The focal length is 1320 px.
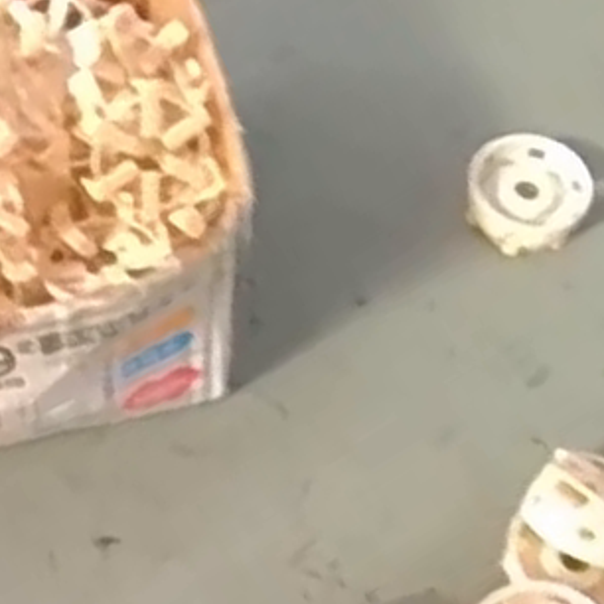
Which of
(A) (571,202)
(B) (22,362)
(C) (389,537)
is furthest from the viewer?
(A) (571,202)

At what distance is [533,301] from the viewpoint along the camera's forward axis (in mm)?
768

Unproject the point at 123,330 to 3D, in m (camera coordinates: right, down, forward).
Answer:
(-0.080, 0.013, 0.589)

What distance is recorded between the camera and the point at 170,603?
65.4cm

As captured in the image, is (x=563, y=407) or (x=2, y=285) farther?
(x=563, y=407)

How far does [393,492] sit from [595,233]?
217mm

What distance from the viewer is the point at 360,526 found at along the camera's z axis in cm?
68.0

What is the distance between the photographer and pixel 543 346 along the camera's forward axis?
750 millimetres

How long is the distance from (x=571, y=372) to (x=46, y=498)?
0.297 m

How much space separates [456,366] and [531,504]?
0.116 meters

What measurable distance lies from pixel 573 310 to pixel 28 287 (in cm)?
32.4

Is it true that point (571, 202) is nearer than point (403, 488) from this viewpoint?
No

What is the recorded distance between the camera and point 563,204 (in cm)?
79.3

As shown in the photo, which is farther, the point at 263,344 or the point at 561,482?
the point at 263,344

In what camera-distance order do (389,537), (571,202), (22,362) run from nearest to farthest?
(22,362) < (389,537) < (571,202)

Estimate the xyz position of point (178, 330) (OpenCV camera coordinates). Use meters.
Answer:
(-0.060, 0.014, 0.639)

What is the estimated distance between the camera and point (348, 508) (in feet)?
2.249

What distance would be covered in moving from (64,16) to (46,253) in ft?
0.491

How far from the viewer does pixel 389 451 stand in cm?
70.5

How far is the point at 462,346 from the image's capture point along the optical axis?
0.750 metres

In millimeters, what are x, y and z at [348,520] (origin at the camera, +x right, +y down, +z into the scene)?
(24, 114, 682)

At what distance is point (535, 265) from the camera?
30.80 inches

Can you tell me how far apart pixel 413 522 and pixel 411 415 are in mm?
64
